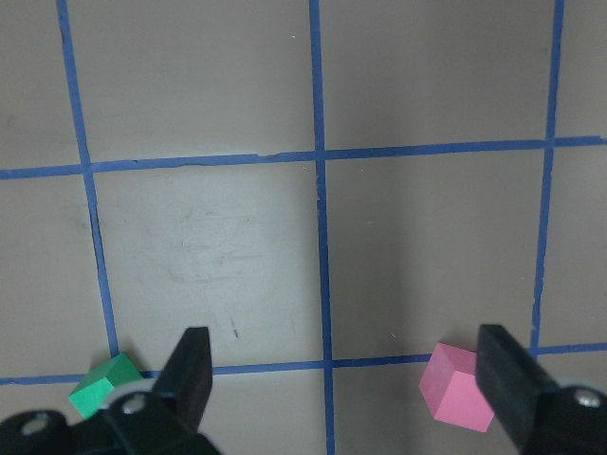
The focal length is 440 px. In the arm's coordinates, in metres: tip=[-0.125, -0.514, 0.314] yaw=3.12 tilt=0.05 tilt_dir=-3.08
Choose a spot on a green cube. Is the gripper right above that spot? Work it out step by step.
Green cube: at (119, 372)
Spot straight below the gripper: (314, 202)
Offset right in the picture ≈ -0.213 m
Offset up in the picture ≈ -0.177 m
Picture right, in the arm's axes = (cos(yaw), sin(yaw)) = (cos(3.12), sin(3.12)) = (-1.000, 0.022)
Picture up, in the arm's axes = (-sin(yaw), cos(yaw)) = (-0.022, -1.000)
Move = offset right × picture right + offset up × picture up = -0.213 × (-1.000, 0.022) + (-0.177) × (-0.022, -1.000) = (0.217, 0.172) m
New position = tip + move = (-0.125, -0.514) + (0.217, 0.172) = (0.092, -0.342) m
Length of the move = √(0.217² + 0.172²) = 0.277 m
Lined up (within 0.02 m)? 0.277 ≥ 0.02, so no
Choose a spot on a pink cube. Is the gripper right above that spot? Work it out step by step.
Pink cube: at (456, 402)
Spot straight below the gripper: (314, 202)
Offset right in the picture ≈ 0.142 m
Offset up in the picture ≈ -0.203 m
Picture right, in the arm's axes = (cos(yaw), sin(yaw)) = (cos(3.12), sin(3.12)) = (-1.000, 0.022)
Picture up, in the arm's axes = (-sin(yaw), cos(yaw)) = (-0.022, -1.000)
Move = offset right × picture right + offset up × picture up = 0.142 × (-1.000, 0.022) + (-0.203) × (-0.022, -1.000) = (-0.138, 0.206) m
New position = tip + move = (-0.125, -0.514) + (-0.138, 0.206) = (-0.263, -0.308) m
Length of the move = √((-0.138)² + 0.206²) = 0.248 m
Lined up (within 0.02 m)? 0.248 ≥ 0.02, so no
